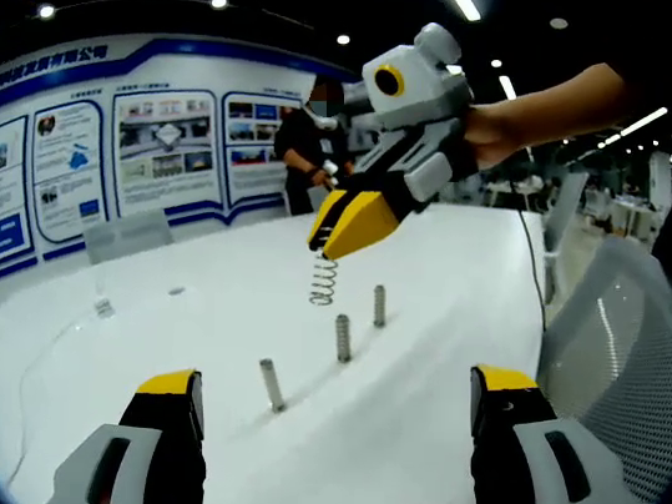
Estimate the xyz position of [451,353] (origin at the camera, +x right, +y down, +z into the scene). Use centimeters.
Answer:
(13.8, 12.1, 27.6)

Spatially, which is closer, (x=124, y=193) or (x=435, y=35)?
(x=435, y=35)

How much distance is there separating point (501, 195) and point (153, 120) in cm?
424.5

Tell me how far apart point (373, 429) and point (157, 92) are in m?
2.49

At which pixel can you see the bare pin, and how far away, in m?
(272, 384), 0.204 m

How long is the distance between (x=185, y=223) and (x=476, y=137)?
2296mm

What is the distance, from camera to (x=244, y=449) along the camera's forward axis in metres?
0.17

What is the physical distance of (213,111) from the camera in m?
1.95

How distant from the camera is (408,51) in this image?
14.5cm

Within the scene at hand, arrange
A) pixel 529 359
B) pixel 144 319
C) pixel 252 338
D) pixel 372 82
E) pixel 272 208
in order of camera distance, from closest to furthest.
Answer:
1. pixel 372 82
2. pixel 529 359
3. pixel 252 338
4. pixel 144 319
5. pixel 272 208

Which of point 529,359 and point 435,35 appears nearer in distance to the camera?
point 435,35

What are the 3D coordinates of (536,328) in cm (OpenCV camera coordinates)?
(28.5, 11.0, 28.4)

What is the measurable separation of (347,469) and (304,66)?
3360mm

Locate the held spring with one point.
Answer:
[322, 277]

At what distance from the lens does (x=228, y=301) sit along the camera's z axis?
1.464 feet

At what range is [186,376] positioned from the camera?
0.300 feet

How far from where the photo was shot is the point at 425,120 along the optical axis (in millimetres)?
178

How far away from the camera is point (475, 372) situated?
96mm

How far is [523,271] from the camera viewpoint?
48.1cm
